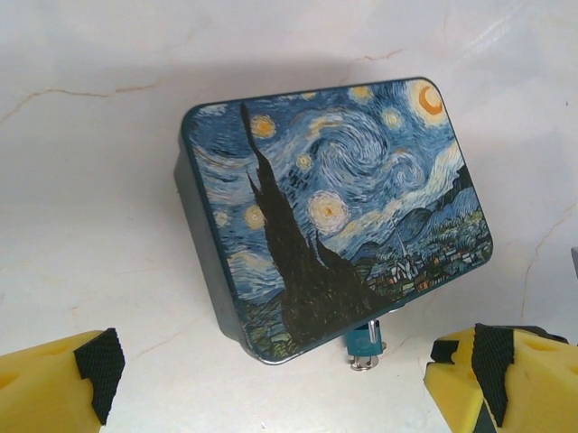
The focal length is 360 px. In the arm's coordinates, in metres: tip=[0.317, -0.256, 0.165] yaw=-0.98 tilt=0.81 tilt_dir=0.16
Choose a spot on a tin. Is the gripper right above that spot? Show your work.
Tin: pixel (334, 207)
Where the gripper would land: (202, 323)
Gap right in the picture ≈ 0.055 m
Gap up in the picture ≈ 0.062 m
Picture right, in the arm's axes = (cos(yaw), sin(yaw)) = (cos(-0.98), sin(-0.98)) = (0.557, -0.830)
Picture up, in the arm's axes = (-sin(yaw), cos(yaw)) = (0.830, 0.557)
Move = gap right * picture right + gap up * picture up = 0.055 * (0.557, -0.830) + 0.062 * (0.830, 0.557) = (0.082, -0.011) m
Goal = tip + move = (0.317, -0.256) + (0.082, -0.011) = (0.399, -0.267) m
Length of the move = sqrt(0.082^2 + (-0.011)^2) = 0.083 m
Lined up (within 0.02 m)? 0.083 >= 0.02, so no
